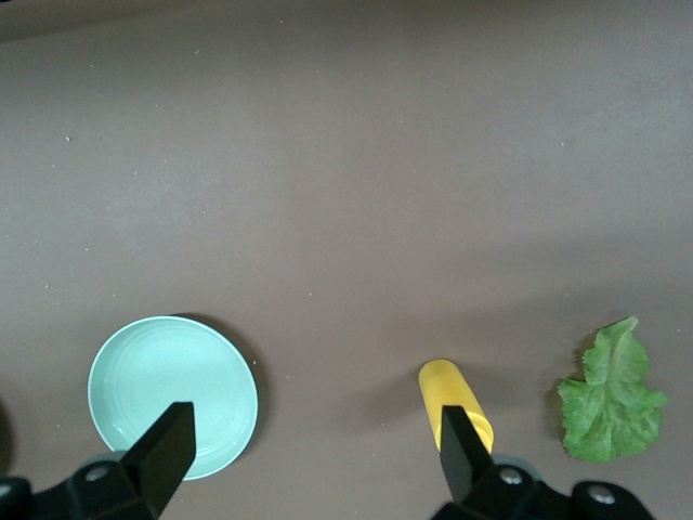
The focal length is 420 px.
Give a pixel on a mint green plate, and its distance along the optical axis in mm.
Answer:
(173, 379), 493 mm

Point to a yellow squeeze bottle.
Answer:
(449, 402)

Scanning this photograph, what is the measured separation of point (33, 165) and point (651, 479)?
80.6 cm

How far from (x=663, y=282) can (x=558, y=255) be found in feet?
0.39

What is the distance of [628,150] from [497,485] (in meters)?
0.46

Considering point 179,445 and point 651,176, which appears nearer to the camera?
point 179,445

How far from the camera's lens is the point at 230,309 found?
1.594 ft

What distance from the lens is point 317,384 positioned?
0.49m

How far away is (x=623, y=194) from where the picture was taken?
1.464ft

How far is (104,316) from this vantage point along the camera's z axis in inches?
19.53

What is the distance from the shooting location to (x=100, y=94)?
0.46m

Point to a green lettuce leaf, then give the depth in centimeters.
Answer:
(611, 395), 46.3 centimeters

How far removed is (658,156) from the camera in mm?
439

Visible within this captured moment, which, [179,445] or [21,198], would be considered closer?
[179,445]

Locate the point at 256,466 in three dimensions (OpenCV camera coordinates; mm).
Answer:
(-114, 250, 509)

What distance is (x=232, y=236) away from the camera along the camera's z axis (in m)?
0.47

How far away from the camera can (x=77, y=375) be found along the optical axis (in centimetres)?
50.8

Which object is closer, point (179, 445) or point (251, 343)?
point (179, 445)

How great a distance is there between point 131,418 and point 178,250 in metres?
0.21

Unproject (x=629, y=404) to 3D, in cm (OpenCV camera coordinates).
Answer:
(30.9, 15.7, 45.8)
